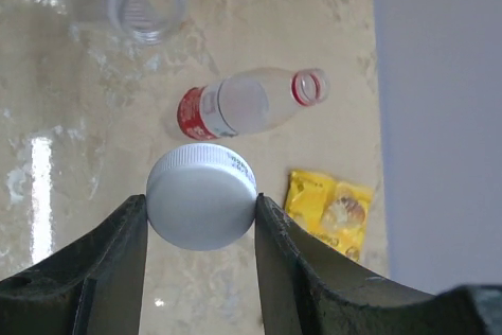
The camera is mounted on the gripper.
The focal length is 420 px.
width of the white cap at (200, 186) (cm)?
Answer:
3.6 centimeters, roughly.
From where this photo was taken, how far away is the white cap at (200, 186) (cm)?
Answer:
Close to 13.5 centimeters.
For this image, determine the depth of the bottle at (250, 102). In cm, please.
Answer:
Maybe 37.9 centimeters.
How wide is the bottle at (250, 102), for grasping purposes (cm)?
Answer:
About 5.8 centimeters.
